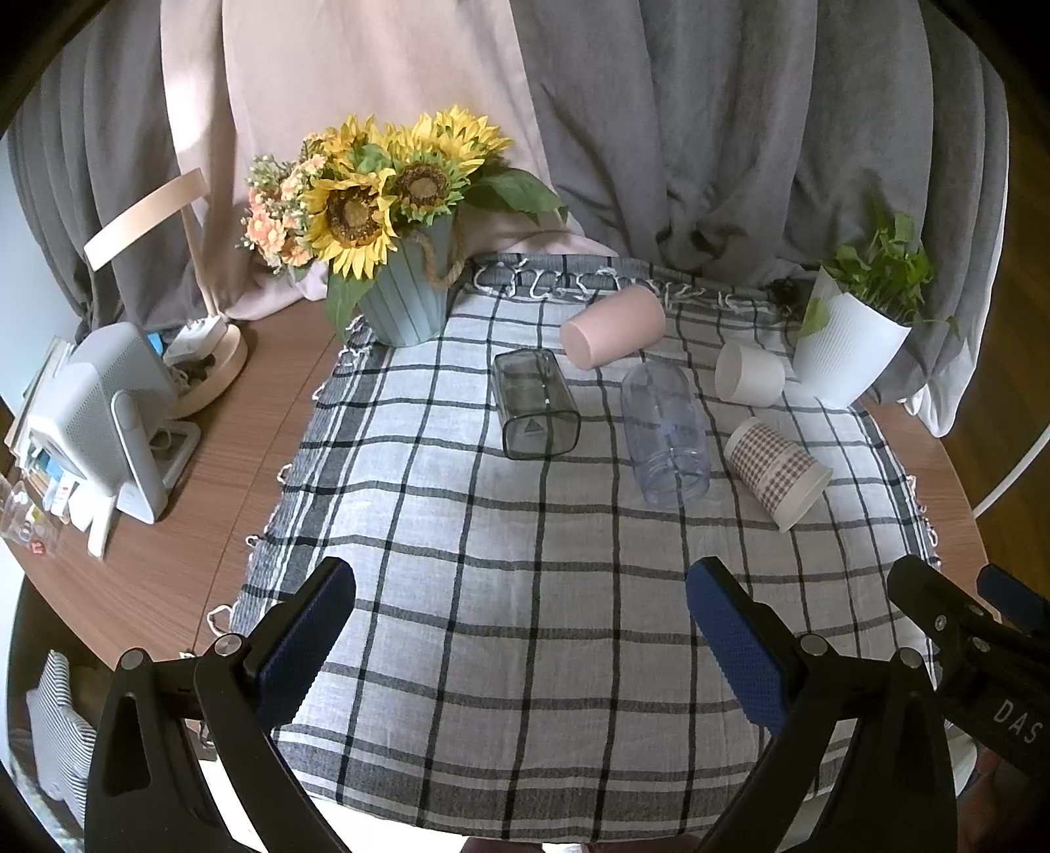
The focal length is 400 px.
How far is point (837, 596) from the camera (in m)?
0.261
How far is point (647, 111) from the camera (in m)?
0.311
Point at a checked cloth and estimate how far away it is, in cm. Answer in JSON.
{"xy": [526, 590], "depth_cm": 28.6}
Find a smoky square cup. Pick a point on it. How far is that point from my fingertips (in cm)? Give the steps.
Where the fingertips would meet: at (519, 550), depth ≈ 13.1 cm
Smoky square cup: at (534, 401), depth ≈ 32.7 cm
Ahead = object depth − fingertip depth = 32.7 − 13.1 = 19.6 cm
Right of the fingertips ≈ 1.2 cm
Down from the fingertips ≈ -7.0 cm
Straight-line distance = √(ahead² + right² + down²) = √(19.6² + 1.2² + (-7.0)²) = 20.8 cm
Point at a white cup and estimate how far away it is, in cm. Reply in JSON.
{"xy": [747, 372], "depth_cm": 36.0}
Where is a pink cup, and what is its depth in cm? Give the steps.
Position in the image: (615, 326)
Opposite edges: (599, 300), (627, 356)
Size in pixels = √((627 − 599)² + (356 − 300)²) = 63 px
Actual size ≈ 6.8 cm
Depth = focal length × actual size / size in pixels = 400 × 6.8 / 63 = 43.2 cm
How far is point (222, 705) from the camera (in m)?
0.045
